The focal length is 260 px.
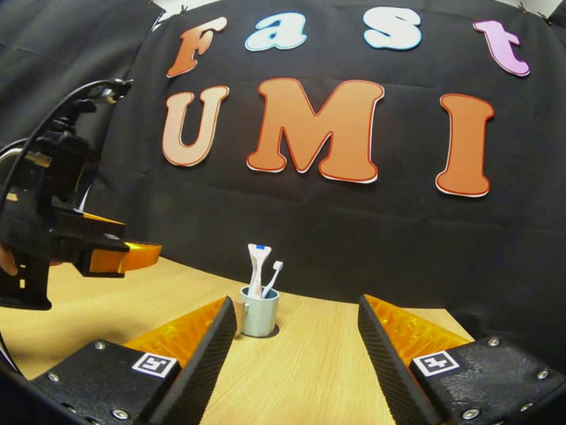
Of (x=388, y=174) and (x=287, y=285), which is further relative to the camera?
(x=287, y=285)

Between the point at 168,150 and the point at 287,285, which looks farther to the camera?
the point at 168,150

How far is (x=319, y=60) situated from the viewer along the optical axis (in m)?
0.62

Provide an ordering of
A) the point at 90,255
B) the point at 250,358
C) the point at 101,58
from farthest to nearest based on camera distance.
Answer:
1. the point at 101,58
2. the point at 250,358
3. the point at 90,255

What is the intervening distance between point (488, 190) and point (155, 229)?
3.513 feet

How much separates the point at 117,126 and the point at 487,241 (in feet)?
4.45

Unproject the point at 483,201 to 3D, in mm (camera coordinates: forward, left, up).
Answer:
(495, -504, 17)

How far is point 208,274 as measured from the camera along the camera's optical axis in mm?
767

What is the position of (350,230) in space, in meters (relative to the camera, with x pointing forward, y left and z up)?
(0.629, -0.172, -0.053)

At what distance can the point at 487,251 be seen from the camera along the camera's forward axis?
504 mm

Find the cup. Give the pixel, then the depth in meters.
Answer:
[259,310], 0.444 meters

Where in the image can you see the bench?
(300, 391)

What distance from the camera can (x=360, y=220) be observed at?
61.7 cm

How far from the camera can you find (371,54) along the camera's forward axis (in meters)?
0.56

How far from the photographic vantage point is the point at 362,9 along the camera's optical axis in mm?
551

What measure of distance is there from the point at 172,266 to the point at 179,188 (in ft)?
0.98

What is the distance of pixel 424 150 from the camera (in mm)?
537

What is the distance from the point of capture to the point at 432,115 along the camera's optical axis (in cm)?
51.9

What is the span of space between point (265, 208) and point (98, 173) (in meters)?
0.75
